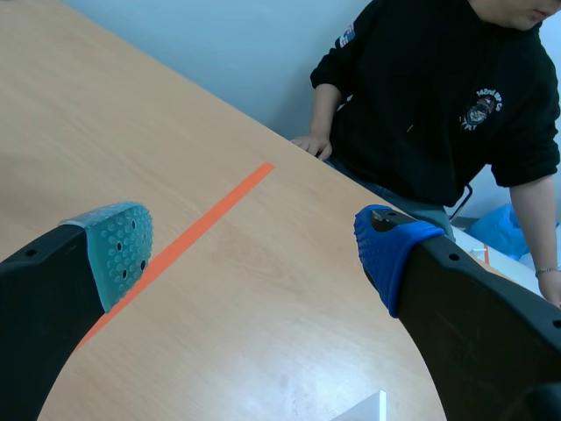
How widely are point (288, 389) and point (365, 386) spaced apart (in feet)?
0.306

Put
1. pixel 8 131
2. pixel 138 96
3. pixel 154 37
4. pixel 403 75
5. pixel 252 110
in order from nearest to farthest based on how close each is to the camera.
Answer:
1. pixel 8 131
2. pixel 138 96
3. pixel 403 75
4. pixel 154 37
5. pixel 252 110

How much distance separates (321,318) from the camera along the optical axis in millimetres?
429

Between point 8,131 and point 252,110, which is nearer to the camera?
point 8,131

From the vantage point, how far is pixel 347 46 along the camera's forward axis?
834mm

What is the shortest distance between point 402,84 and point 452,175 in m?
0.250

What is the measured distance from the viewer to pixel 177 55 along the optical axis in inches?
40.36

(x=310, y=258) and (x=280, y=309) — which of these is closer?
(x=280, y=309)

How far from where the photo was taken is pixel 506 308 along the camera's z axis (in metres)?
0.065

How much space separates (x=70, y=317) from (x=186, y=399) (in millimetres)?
274

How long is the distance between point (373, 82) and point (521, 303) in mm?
789

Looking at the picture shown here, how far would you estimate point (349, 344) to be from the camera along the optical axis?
1.373 ft

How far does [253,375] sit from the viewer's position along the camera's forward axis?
356mm

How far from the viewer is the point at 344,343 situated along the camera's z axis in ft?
1.368

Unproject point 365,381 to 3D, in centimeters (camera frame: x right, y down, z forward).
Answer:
(9.2, 19.9, 39.3)

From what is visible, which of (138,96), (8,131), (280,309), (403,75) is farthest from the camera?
(403,75)

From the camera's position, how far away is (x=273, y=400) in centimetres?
34.6

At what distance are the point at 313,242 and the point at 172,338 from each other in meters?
0.239

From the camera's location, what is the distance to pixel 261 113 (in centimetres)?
113.6

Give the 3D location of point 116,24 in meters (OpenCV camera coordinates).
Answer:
(-0.482, -0.520, 0.960)

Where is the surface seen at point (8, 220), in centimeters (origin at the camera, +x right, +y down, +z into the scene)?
(-30.9, 1.4, 37.7)

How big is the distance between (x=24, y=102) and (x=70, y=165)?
15.1cm

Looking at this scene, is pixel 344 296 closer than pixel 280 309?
No
